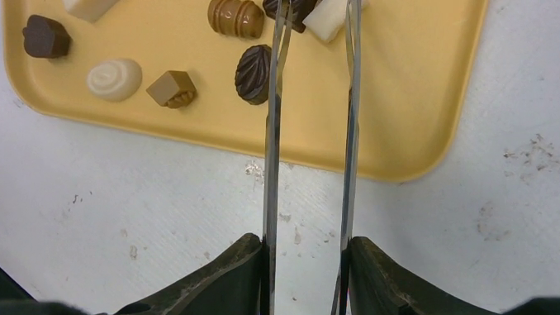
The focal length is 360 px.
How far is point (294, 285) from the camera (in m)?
0.26
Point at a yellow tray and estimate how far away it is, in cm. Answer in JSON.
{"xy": [420, 32], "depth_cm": 20.2}
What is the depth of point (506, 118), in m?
0.20
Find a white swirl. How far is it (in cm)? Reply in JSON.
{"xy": [114, 80], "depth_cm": 23.4}
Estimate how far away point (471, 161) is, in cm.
21.3
